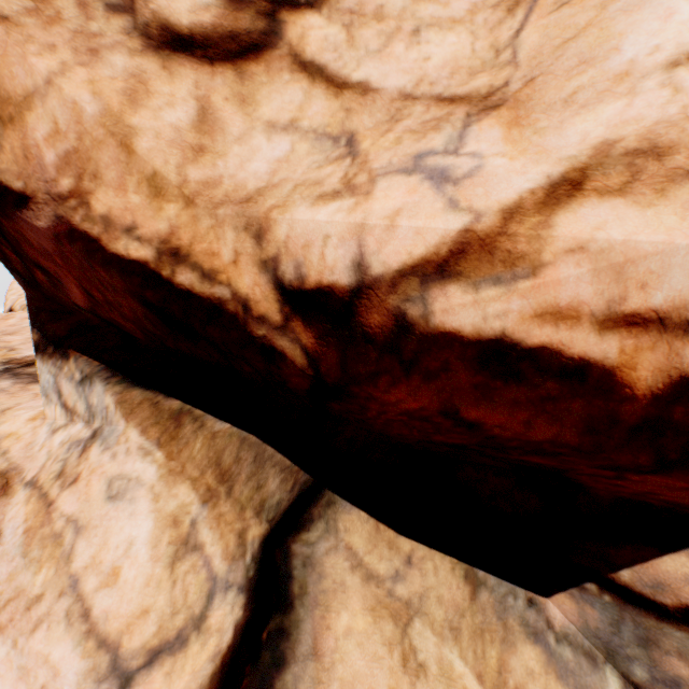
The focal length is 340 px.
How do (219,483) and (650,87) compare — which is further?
(219,483)

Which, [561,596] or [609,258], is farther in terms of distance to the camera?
[561,596]

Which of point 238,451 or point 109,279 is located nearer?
point 109,279

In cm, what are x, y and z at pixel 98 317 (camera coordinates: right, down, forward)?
(-314, -35, 439)

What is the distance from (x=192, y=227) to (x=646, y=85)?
3.64m

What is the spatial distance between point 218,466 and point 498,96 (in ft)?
15.6

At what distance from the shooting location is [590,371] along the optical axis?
229 centimetres

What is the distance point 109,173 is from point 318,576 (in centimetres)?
456

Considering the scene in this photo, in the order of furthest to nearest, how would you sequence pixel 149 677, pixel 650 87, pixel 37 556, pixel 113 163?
pixel 37 556 > pixel 113 163 > pixel 149 677 > pixel 650 87

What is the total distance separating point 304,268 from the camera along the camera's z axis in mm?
2863

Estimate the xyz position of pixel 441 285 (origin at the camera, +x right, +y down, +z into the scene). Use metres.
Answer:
(0.70, -0.42, 2.46)

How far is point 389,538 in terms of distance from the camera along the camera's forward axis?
4.36 m

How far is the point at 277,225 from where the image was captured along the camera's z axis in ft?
9.44

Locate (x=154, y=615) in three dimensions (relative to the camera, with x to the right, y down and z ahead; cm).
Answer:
(-159, 227, 289)

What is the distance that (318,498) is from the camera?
4.34 m

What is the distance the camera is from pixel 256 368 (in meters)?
3.63

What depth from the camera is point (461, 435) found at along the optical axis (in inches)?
127

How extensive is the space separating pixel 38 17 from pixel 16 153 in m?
1.09

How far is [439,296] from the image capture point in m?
2.48

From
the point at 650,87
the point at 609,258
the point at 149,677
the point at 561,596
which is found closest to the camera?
the point at 609,258

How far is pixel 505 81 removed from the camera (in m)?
3.16

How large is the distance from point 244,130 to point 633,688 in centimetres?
661

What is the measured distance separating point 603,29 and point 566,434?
3.24 m
